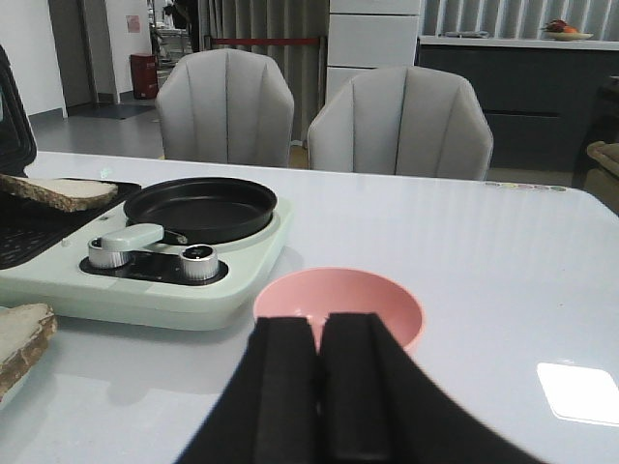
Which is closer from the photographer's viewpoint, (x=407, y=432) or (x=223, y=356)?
(x=407, y=432)

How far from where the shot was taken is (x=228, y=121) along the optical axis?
1.804 meters

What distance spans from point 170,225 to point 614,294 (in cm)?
48.2

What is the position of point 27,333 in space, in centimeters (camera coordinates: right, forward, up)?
(-20.2, 34.8, -8.2)

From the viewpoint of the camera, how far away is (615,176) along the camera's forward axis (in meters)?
1.408

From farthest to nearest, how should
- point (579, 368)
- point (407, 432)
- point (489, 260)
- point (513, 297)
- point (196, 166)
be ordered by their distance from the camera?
point (196, 166) → point (489, 260) → point (513, 297) → point (579, 368) → point (407, 432)

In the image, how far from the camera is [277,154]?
69.10 inches

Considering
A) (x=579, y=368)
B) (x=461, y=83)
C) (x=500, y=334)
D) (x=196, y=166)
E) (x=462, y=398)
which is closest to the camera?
(x=462, y=398)

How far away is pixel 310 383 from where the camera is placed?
0.090 meters

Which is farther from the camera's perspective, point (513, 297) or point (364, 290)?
point (513, 297)

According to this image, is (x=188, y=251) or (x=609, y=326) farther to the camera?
(x=609, y=326)

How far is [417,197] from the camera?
788 millimetres

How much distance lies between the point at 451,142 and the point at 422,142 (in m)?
0.082

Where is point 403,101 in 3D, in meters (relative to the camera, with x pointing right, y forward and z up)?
(0.269, 1.325, 0.332)

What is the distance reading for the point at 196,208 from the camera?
566 mm

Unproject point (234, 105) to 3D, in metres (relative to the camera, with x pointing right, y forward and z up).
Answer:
(-0.271, 1.786, 0.431)

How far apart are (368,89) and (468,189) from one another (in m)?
0.590

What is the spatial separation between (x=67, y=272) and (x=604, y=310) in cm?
51.3

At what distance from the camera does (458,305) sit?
48.8 centimetres

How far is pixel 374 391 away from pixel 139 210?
48.7 cm

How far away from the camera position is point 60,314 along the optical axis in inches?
16.36

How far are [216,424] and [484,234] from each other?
2.085 feet

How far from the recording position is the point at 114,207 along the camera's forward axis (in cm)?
56.0
